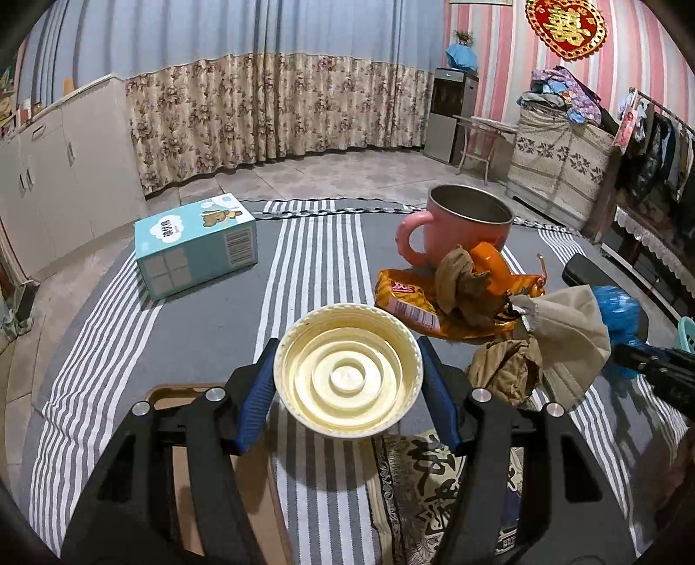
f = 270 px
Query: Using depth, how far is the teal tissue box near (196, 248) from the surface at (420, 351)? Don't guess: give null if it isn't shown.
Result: 18.1 cm
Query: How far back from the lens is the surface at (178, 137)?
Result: 146.4 cm
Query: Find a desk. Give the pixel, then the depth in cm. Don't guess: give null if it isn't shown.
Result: (330, 261), 24.3 cm
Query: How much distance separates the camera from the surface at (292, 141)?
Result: 204.0 cm
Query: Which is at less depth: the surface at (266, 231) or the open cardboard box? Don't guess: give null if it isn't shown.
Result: null
